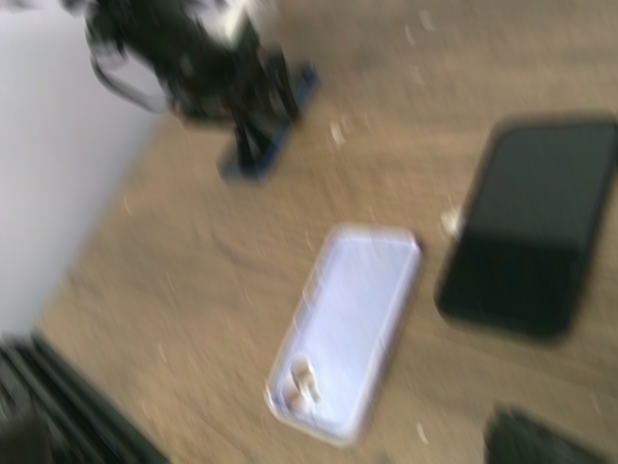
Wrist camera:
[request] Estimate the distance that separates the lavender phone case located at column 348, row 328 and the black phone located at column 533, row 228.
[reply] Around 0.135 m.
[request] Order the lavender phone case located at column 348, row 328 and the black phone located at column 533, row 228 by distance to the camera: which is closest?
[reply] The black phone is nearer.
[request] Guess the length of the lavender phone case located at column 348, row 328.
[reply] I'd guess 0.154 m.
